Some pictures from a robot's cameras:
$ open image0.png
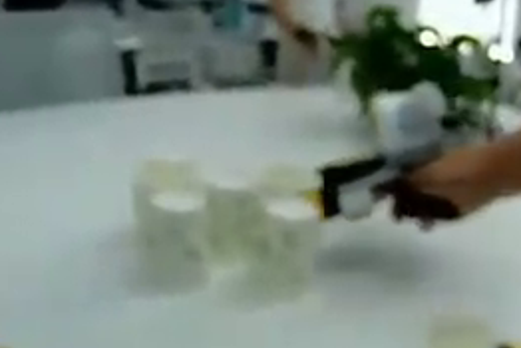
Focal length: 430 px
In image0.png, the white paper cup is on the left.
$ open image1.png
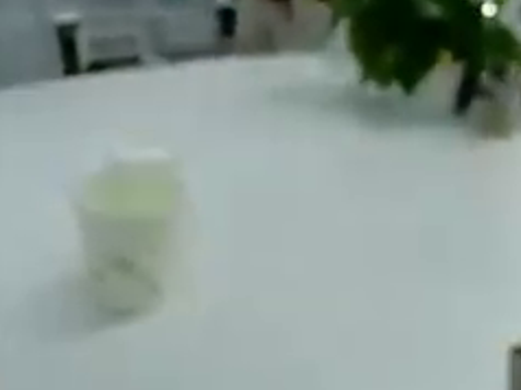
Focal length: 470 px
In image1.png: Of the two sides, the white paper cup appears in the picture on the left.
